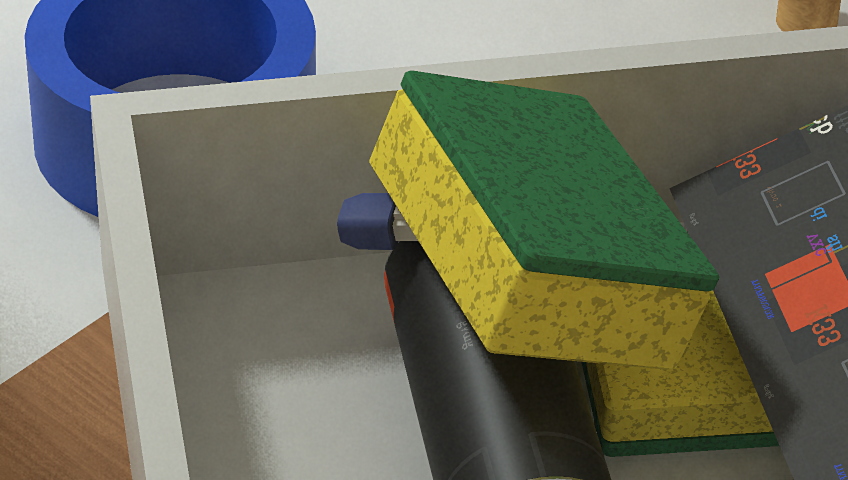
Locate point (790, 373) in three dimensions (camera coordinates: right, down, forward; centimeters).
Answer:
(11.4, 4.1, 89.5)

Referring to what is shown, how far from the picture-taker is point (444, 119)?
0.905 metres

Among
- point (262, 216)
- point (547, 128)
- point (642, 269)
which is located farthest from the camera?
point (262, 216)

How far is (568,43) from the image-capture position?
1.110m

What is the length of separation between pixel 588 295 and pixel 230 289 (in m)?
0.175

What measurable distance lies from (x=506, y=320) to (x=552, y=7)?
294 millimetres

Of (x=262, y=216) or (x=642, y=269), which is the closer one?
(x=642, y=269)

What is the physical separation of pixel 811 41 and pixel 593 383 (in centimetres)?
14.6

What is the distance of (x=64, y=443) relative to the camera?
3.087ft

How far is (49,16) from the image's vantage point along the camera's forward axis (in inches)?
40.79

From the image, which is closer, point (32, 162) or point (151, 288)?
point (151, 288)

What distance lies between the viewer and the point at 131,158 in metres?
0.934

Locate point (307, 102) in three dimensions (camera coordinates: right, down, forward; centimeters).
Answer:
(-3.9, -4.6, 96.1)

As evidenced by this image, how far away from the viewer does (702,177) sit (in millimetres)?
983

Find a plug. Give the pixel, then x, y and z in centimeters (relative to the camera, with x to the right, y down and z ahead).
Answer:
(372, 222), at (-1.7, -0.6, 93.5)

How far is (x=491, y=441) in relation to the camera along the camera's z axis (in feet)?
2.856

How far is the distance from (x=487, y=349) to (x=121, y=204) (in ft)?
0.439

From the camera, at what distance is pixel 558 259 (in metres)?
0.852
